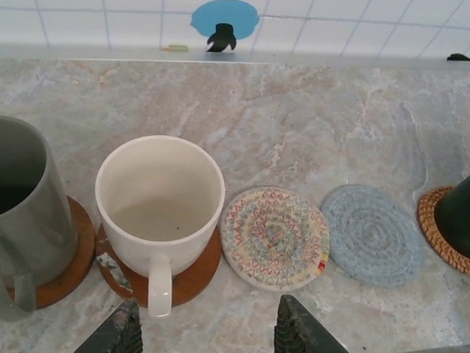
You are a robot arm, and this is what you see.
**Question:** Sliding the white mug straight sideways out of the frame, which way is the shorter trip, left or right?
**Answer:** Left

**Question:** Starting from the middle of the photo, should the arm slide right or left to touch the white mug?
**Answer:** Left

